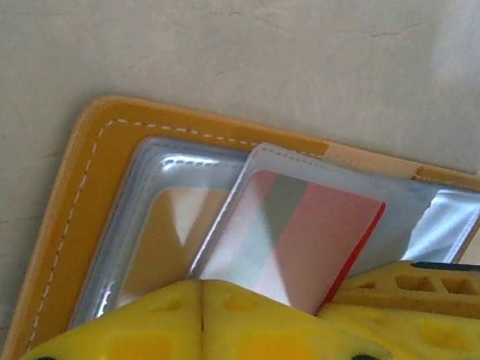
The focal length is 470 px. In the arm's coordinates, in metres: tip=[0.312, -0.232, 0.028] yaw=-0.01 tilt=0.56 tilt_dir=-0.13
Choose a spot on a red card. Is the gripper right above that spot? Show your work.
Red card: at (306, 239)
Spot straight below the gripper: (172, 269)
Offset right in the picture ≈ 0.031 m
Offset up in the picture ≈ -0.001 m
Picture right, in the arm's axes = (cos(yaw), sin(yaw)) = (cos(-0.01), sin(-0.01)) = (1.000, -0.010)
Picture up, in the arm's axes = (-sin(yaw), cos(yaw)) = (0.010, 1.000)
Move = offset right × picture right + offset up × picture up = 0.031 × (1.000, -0.010) + (-0.001) × (0.010, 1.000) = (0.031, -0.001) m
Target = tip + move = (0.312, -0.232) + (0.031, -0.001) = (0.343, -0.233) m
Length of the move = √(0.031² + (-0.001)²) = 0.031 m
Lined up (within 0.02 m)? 0.031 ≥ 0.02, so no
